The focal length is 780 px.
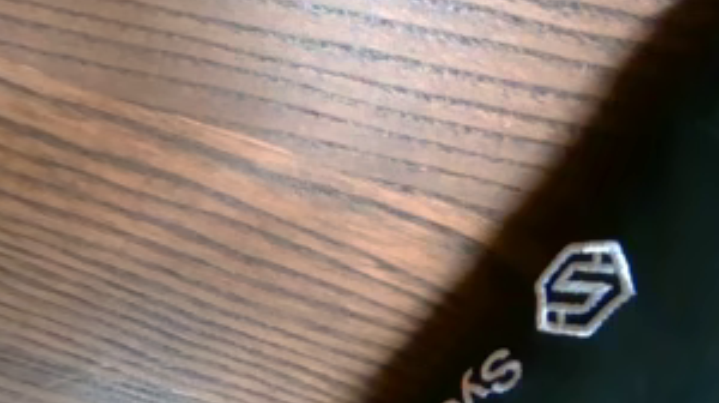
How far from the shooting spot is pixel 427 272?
8.51 inches

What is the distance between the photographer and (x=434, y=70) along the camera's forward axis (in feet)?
0.674

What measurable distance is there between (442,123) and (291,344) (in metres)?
0.070

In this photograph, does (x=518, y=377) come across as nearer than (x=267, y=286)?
Yes

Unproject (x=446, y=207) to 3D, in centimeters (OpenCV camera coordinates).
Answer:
(2.2, 0.2, 21.3)

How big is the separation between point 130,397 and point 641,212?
134 mm

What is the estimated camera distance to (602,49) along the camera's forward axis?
0.704ft

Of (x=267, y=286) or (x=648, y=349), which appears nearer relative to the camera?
(x=648, y=349)

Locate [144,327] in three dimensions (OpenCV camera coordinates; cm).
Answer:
(-5.7, 3.4, 20.1)

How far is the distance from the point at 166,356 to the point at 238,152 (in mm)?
58

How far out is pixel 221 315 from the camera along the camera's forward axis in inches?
8.07

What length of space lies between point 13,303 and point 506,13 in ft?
0.477

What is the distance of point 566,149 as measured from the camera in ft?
0.715

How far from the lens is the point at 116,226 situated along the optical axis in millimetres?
194

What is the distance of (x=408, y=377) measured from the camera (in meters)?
0.221

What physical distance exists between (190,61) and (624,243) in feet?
0.354

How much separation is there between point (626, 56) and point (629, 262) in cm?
6.0

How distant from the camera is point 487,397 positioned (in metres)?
0.188

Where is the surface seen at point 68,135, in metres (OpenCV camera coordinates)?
(-0.072, -0.017, 0.187)

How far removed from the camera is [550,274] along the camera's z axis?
0.632ft

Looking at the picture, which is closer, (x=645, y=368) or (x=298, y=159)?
(x=645, y=368)
